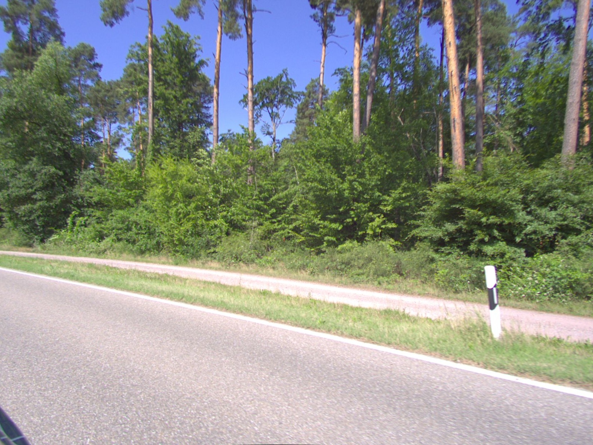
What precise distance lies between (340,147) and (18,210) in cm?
2666

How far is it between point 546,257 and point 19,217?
34886mm

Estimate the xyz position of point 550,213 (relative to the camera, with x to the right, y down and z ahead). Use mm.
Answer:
(8201, -283, 12339)

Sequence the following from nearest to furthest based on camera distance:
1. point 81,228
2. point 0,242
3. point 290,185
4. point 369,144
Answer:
point 369,144, point 290,185, point 81,228, point 0,242

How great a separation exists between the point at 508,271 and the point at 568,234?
3045 mm

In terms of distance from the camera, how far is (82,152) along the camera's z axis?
31.6 metres

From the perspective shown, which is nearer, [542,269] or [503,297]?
[503,297]

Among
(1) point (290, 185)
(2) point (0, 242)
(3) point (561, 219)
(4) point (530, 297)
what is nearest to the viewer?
(4) point (530, 297)

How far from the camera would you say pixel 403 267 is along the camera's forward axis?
13854mm

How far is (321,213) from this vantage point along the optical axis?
17.0 metres

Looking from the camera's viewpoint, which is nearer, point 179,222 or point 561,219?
point 561,219

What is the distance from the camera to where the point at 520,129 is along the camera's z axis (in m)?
27.5

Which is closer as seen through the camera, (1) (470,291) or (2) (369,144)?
(1) (470,291)

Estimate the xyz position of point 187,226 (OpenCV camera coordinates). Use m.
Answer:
(-5.85, 0.20, 19.60)

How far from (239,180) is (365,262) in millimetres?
13009

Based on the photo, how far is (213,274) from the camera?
49.2 feet

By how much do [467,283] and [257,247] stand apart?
10591 mm

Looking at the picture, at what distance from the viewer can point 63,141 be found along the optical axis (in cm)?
3171

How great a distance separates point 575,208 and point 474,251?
3.27 meters

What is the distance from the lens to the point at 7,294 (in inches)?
319

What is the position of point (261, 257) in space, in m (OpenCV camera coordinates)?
(-1.84, 1.77, 19.08)

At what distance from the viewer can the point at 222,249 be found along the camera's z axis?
18776mm

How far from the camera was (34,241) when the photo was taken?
29546 mm
